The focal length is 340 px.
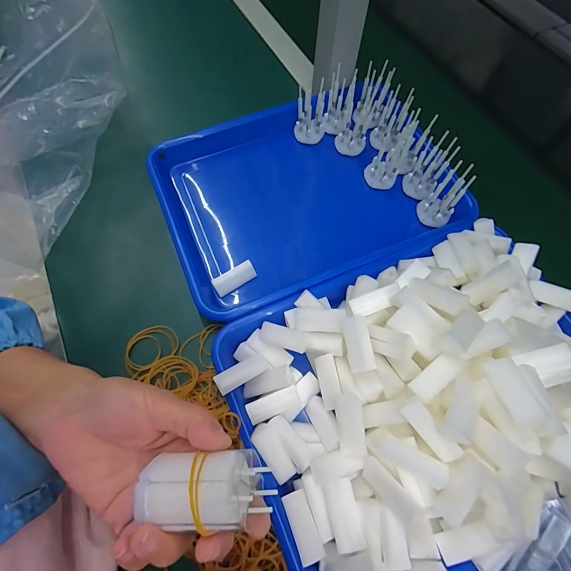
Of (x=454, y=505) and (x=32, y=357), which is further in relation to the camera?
(x=32, y=357)

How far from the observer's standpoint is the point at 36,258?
33.2 centimetres

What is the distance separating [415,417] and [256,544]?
157 millimetres

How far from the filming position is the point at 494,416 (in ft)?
0.756

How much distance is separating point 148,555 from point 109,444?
69 mm

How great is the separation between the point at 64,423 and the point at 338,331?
209 mm

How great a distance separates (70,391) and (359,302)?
225mm

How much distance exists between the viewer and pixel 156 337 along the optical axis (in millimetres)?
334

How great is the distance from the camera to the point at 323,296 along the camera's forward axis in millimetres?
332

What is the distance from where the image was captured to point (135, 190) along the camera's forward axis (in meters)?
0.415

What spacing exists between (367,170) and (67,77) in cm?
37.6

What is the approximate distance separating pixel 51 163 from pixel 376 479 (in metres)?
0.488

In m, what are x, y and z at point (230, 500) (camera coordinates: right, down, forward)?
(-0.028, 0.111, 0.174)

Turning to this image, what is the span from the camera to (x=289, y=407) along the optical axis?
0.286m

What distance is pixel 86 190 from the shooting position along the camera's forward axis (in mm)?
408

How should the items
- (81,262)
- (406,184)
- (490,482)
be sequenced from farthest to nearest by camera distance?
(406,184) → (81,262) → (490,482)

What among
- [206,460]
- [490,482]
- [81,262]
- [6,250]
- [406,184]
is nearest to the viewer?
[206,460]

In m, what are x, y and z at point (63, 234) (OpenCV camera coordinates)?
(-0.245, -0.056, 0.371)

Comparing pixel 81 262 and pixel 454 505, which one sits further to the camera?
pixel 81 262

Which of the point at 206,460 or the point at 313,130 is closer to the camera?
the point at 206,460

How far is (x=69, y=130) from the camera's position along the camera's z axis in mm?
415

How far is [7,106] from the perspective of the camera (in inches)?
15.15

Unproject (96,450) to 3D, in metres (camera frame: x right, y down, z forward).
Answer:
(-0.118, 0.103, 0.210)
